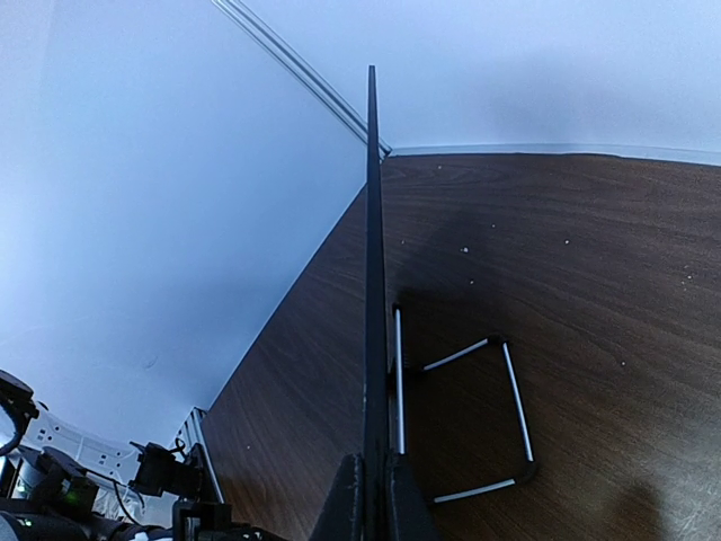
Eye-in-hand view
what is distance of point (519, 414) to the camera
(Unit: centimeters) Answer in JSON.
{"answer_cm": 30.7}
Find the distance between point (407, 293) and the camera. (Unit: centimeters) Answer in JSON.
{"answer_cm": 51.1}
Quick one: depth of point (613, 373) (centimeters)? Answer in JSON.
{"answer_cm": 26.6}
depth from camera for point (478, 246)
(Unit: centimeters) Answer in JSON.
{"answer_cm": 46.9}
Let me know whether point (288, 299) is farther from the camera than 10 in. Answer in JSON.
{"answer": true}
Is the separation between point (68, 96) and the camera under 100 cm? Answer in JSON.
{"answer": true}
